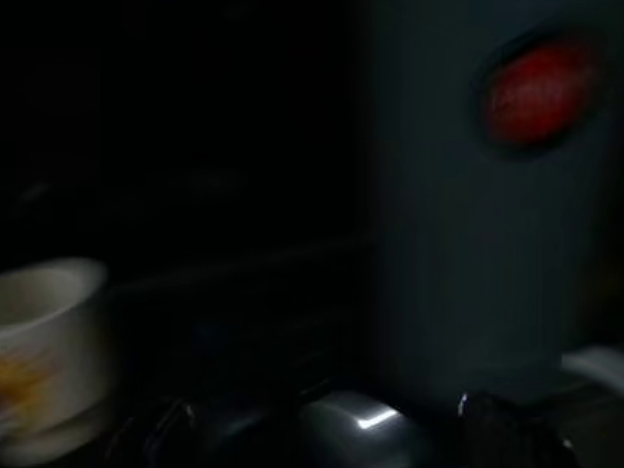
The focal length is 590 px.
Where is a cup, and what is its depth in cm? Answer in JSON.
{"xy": [16, 338], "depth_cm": 27.3}
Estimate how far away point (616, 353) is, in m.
0.354
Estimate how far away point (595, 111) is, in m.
0.247
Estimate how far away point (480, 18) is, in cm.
22.7
